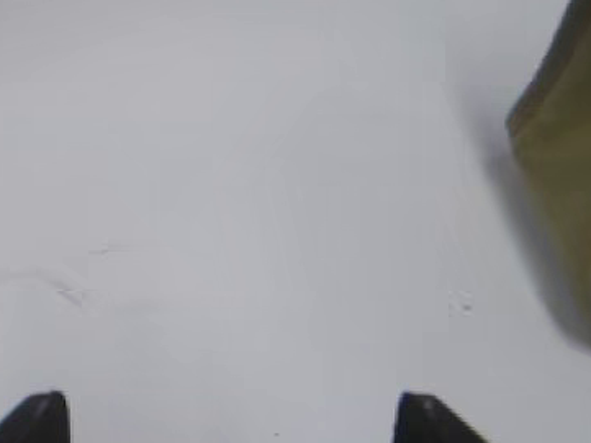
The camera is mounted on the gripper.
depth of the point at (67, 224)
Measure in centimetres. 47.6
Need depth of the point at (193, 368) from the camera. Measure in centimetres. 41.0
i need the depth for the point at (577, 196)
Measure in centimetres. 43.8
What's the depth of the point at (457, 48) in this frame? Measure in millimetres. 597
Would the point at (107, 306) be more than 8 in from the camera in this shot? yes
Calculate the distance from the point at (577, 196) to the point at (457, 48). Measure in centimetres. 19.6
